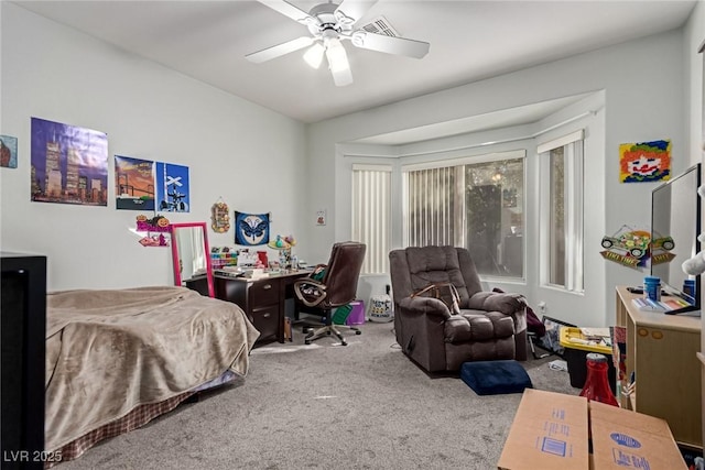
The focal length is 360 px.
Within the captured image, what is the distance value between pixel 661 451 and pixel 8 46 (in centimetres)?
390

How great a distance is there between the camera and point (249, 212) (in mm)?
4230

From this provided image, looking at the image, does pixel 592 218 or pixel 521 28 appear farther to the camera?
pixel 592 218

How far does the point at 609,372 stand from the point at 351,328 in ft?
8.08

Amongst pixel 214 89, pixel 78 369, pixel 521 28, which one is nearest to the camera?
pixel 78 369

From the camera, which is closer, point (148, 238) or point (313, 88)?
point (148, 238)

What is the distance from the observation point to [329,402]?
8.04ft

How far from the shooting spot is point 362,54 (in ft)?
10.2

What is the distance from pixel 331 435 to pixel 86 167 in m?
2.64

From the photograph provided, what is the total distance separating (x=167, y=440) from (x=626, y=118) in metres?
3.93

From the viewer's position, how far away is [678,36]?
107 inches

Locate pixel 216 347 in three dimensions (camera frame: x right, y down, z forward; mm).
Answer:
(-941, 778, 2502)

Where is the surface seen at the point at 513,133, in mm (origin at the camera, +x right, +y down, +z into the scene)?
(1832, -1151, 4105)

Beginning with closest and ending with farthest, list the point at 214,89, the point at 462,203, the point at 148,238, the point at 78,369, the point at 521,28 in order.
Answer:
the point at 78,369
the point at 521,28
the point at 148,238
the point at 214,89
the point at 462,203

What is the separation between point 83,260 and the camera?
2768 millimetres

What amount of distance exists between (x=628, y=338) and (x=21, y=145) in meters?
3.89

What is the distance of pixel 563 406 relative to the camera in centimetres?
130

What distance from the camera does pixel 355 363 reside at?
3.17 meters

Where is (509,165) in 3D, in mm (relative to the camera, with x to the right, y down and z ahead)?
(1849, -817, 4258)

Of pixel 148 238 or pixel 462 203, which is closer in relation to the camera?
pixel 148 238

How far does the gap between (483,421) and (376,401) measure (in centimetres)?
68

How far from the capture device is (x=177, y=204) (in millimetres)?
3471

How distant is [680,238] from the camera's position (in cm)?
189
